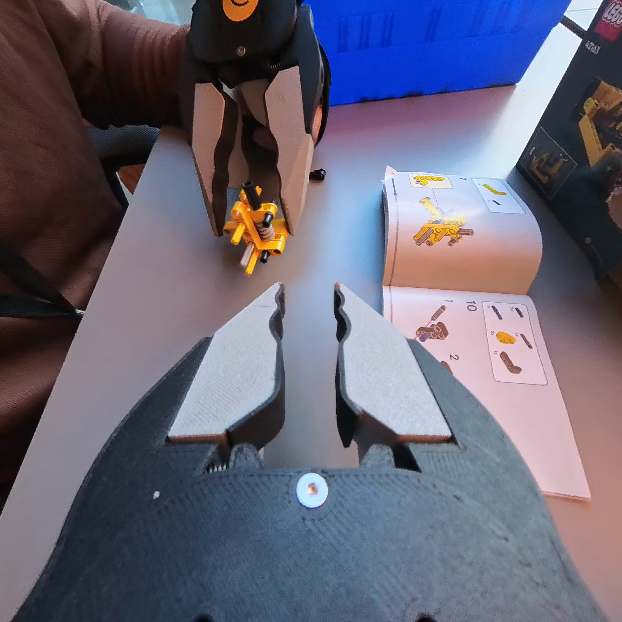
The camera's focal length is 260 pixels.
Q1. does the surface at (160, 535) exceed 0.02 m in distance from the camera
[1] Yes
[2] No
A1. [1]

Q2. Does the surface at (41, 279) sit beyond the 0.41 m mark from the camera?
[1] Yes
[2] No
A2. [2]

Q3. Between the surface at (41, 279) and the surface at (437, 450), how far is it?
[1] 0.43 m
[2] 0.29 m
[3] 0.65 m
A3. [2]

Q4. Can you tell me whether the surface at (191, 374) or the surface at (596, 85) is closer to the camera?
[1] the surface at (191, 374)
[2] the surface at (596, 85)
A4. [1]

Q5. In this image, is the surface at (109, 19) over 0.13 m away from the camera?
[1] Yes
[2] No
A5. [1]

